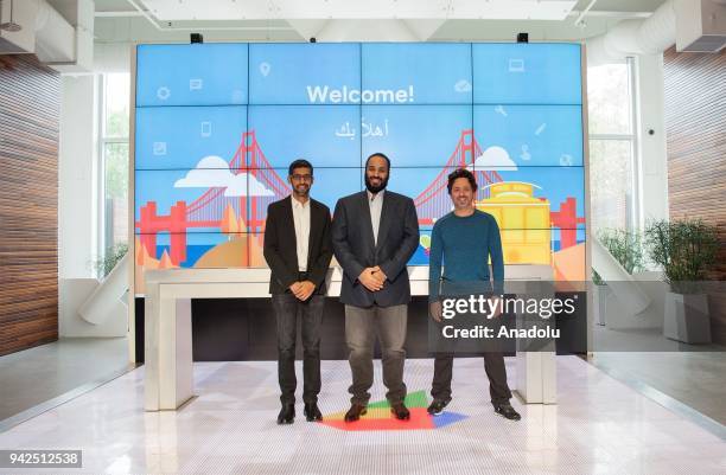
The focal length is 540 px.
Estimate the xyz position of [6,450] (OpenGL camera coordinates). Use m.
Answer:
(-1.67, -1.00, -2.52)

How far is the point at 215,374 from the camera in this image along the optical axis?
14.0 feet

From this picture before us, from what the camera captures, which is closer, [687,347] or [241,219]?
[241,219]

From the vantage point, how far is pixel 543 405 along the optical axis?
3.23 metres

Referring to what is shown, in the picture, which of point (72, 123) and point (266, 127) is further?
point (72, 123)

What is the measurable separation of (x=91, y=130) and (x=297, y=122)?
4546mm

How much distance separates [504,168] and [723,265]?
3.11 m

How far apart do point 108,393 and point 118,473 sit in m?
1.58

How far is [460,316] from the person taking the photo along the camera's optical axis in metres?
2.99

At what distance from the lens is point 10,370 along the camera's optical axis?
465cm

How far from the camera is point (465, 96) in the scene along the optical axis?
4.93 meters

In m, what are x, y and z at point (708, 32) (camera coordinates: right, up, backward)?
(2.98, 1.77, -4.62)

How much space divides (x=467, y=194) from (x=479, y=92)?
2336mm

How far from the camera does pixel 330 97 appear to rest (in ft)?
16.1

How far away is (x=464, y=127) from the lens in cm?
493

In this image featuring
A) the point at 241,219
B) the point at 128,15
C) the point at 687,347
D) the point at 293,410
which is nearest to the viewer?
the point at 293,410

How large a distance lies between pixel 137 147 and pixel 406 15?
3.01 m

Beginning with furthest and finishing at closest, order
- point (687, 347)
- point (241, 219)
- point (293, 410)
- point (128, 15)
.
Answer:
point (128, 15), point (687, 347), point (241, 219), point (293, 410)

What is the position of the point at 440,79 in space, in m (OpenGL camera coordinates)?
(0.72, 1.45, -4.95)

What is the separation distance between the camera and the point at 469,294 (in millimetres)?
2928

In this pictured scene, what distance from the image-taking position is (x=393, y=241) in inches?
114

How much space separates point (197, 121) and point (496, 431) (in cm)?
368
